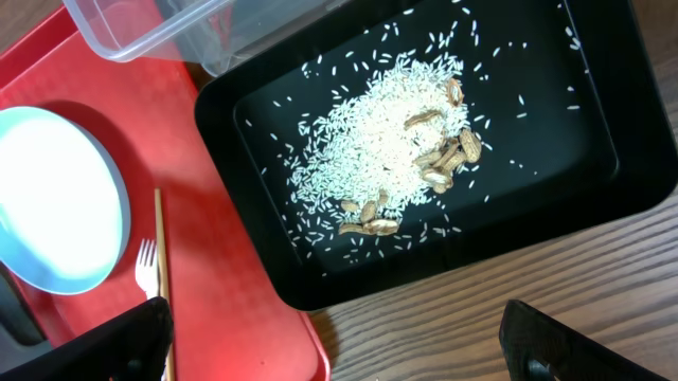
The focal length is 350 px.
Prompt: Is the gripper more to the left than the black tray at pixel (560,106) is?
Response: yes

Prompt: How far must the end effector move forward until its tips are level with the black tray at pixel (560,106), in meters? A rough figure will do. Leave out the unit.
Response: 0.16

